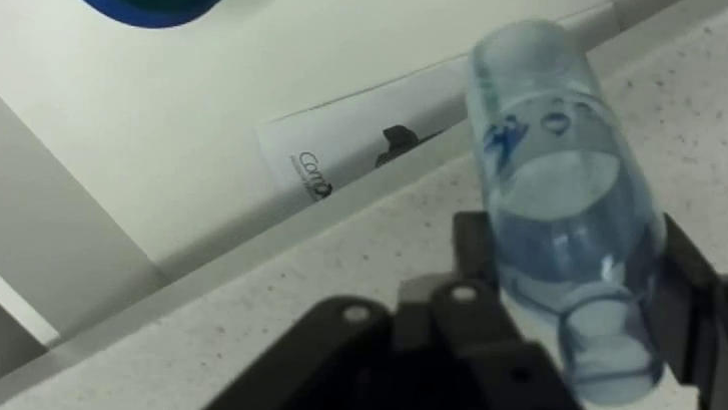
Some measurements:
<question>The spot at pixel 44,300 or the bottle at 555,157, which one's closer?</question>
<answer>The bottle at 555,157 is in front.</answer>
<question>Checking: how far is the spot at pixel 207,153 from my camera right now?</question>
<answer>About 44.8 cm.</answer>
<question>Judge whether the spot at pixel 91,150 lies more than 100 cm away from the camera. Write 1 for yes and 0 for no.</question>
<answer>0</answer>
